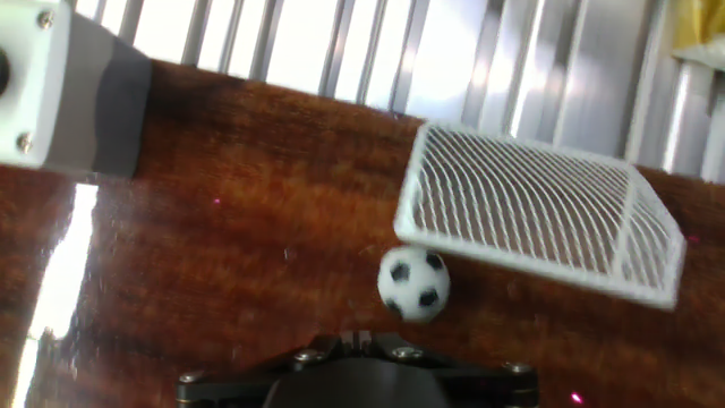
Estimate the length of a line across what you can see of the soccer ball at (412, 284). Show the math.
Actual size ≈ 3.5 cm
Edges: (377, 284), (450, 284)
Size in pixels = 450 − 377 = 73 px
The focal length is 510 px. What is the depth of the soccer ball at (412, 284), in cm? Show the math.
Distance = focal length × actual size / size in pixels = 510 × 3.5 / 73 = 24.5 cm
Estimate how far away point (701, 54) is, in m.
0.255
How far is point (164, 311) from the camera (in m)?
0.283
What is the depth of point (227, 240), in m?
0.282
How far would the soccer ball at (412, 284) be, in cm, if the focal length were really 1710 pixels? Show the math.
Distance = focal length × actual size / size in pixels = 1710 × 3.5 / 73 = 82.0 cm
